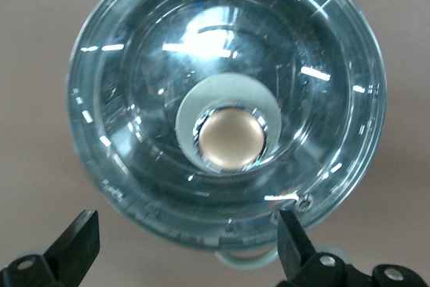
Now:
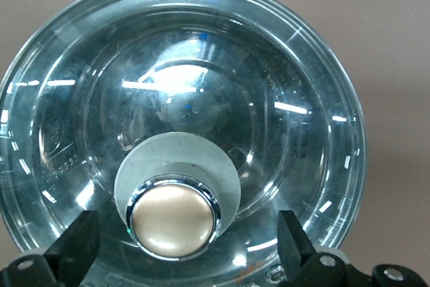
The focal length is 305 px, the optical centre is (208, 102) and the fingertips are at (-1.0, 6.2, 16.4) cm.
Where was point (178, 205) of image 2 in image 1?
[237, 126]
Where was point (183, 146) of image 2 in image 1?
[236, 85]
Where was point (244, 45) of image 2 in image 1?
[276, 13]
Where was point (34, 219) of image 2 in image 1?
[93, 158]
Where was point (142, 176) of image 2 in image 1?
[202, 108]
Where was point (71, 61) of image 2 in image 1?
[126, 24]
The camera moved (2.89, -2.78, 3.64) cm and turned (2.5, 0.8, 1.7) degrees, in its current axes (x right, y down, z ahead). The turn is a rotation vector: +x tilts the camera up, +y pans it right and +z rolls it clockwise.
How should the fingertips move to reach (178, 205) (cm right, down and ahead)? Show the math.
In image 1: (237, 126)
Lens distortion: small
With the camera's turn undone = (237, 126) rotated by (-2.5, -0.8, -1.7) degrees = (234, 139)
Shift in y = 139 - 205 = -66 px
Pixels from centre = 139 - 102 = 37 px
Depth = (focal length × move down - pixels from centre × move ahead) / shift = (305 × (-2.78) - 37 × 3.64) / (-66) = (-847.9 - 134.68) / (-66) = -982.58 / (-66) = 14.9 cm
Right of the camera = (x - centre x) × depth / focal length = (178 - 208) × 14.9 / 305 = -1.5 cm
Down from the camera = (y - centre y) × depth / focal length = (205 - 102) × 14.9 / 305 = 5.0 cm
Offset = (right, down, depth) - fingertips = (-1.5, 5.0, 14.9) - (-1.0, 6.2, 16.4) = (-0.5, -1.2, -1.5) cm
Is that point where the fingertips would close? maybe
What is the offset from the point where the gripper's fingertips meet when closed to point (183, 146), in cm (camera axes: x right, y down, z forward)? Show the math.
In image 1: (236, 85)
Lens distortion: small
With the camera's turn undone = (236, 85) rotated by (-2.5, -0.8, -1.7) degrees = (231, 98)
Shift in x = 231 - 183 = 48 px
Pixels from centre = 231 - 208 = 23 px
Depth = (focal length × move right - pixels from centre × move ahead) / shift = (305 × 2.89 - 23 × 3.64) / 48 = (881.45 - 83.72) / 48 = 797.73 / 48 = 16.6 cm
Right of the camera = (x - centre x) × depth / focal length = (183 - 208) × 16.6 / 305 = -1.4 cm
Down from the camera = (y - centre y) × depth / focal length = (146 - 102) × 16.6 / 305 = 2.4 cm
Offset = (right, down, depth) - fingertips = (-1.4, 2.4, 16.6) - (-1.0, 6.2, 16.4) = (-0.4, -3.8, 0.2) cm
Is that point where the fingertips would close? no
